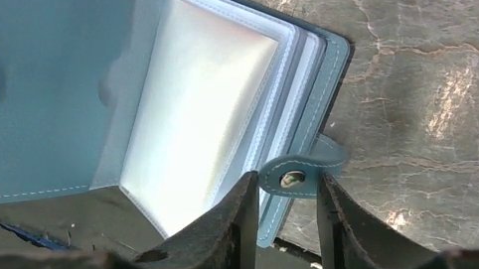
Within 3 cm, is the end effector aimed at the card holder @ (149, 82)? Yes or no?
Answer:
no
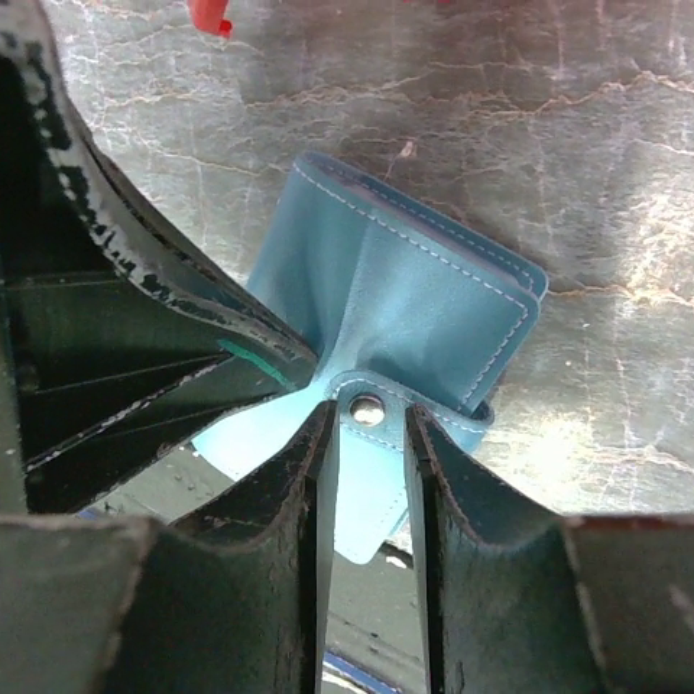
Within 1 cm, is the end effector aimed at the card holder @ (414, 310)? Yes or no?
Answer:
no
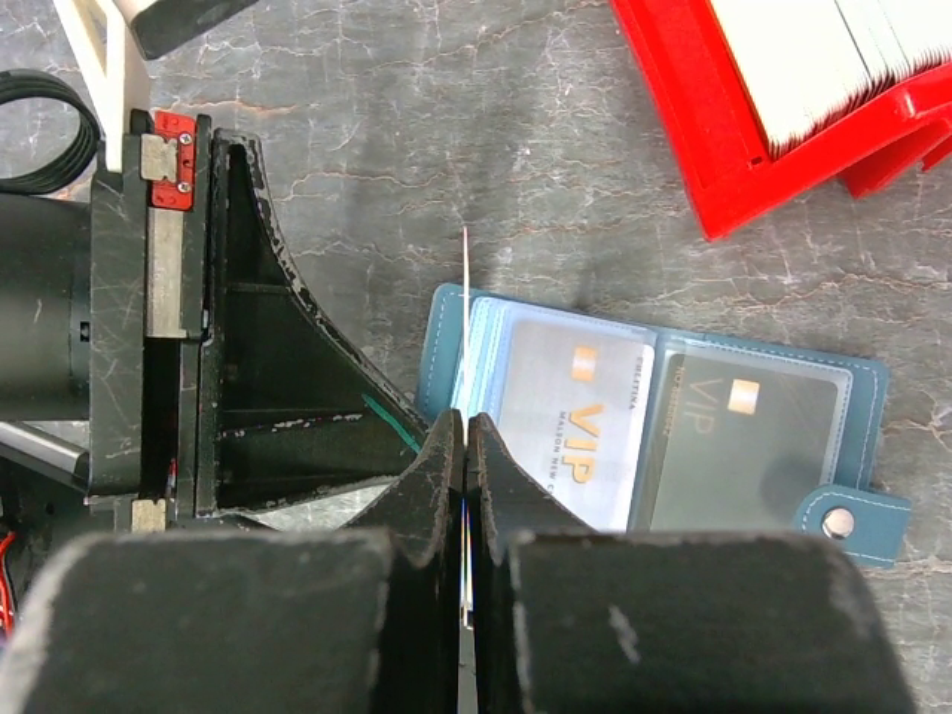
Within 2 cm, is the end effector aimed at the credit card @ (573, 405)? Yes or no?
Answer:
no
